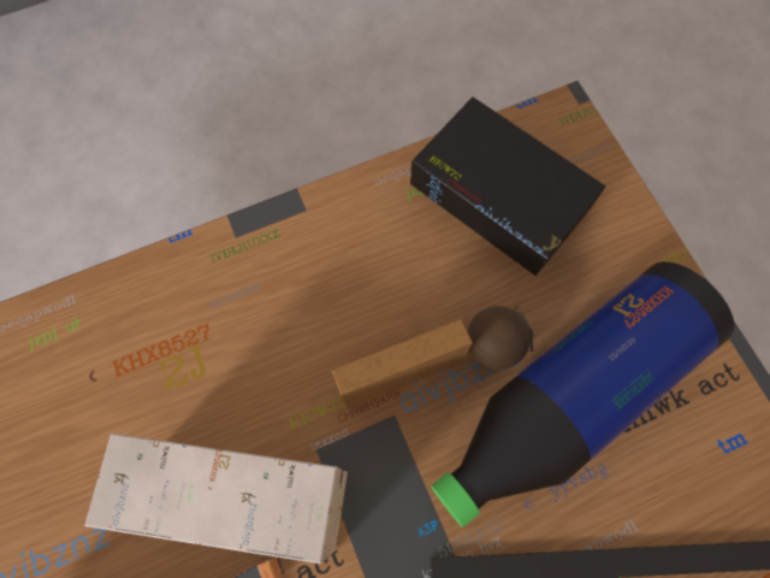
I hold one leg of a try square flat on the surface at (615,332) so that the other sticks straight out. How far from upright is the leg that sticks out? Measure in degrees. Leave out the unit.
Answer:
28
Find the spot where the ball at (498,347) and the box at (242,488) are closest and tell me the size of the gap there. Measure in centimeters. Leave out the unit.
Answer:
11.2
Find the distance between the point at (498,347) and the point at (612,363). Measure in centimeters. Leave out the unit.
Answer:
6.9
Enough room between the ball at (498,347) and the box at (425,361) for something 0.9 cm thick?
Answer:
no
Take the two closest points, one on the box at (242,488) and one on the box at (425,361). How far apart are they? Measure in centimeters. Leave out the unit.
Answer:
4.1
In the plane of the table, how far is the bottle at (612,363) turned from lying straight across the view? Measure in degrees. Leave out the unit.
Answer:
38
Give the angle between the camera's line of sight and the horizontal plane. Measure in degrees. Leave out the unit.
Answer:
71
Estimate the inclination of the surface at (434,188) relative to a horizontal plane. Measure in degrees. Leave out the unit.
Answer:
90
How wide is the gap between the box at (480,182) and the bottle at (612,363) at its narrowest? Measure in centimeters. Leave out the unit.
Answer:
4.7
